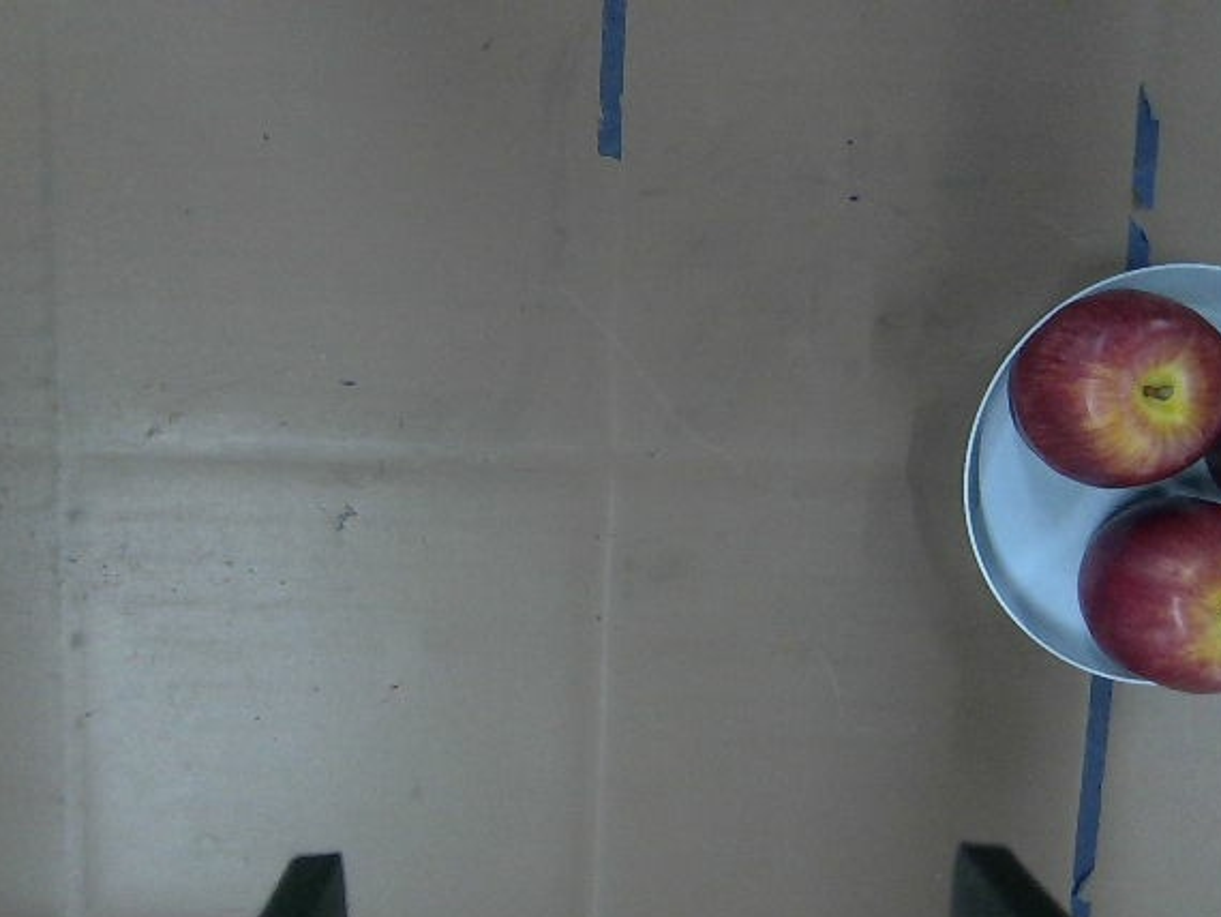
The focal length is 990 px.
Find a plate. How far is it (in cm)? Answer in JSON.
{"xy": [1033, 519], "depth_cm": 44.6}
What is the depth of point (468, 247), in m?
0.441
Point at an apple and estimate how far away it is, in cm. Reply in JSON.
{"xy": [1125, 380], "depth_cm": 37.7}
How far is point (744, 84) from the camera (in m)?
0.434
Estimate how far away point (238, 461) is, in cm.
45.1
